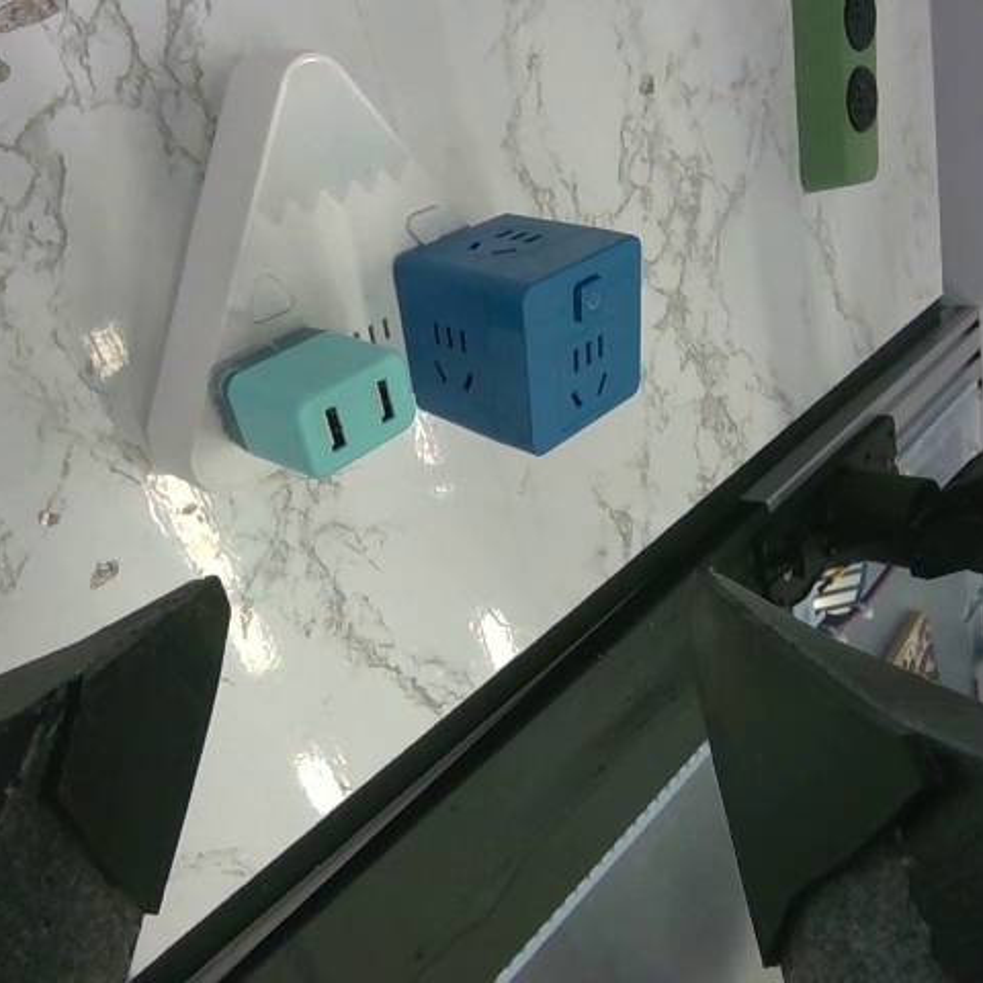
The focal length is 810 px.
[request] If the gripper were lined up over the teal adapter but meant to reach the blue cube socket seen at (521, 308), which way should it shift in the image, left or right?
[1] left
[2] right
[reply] [2]
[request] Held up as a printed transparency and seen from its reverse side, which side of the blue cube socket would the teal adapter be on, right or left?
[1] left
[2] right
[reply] [2]
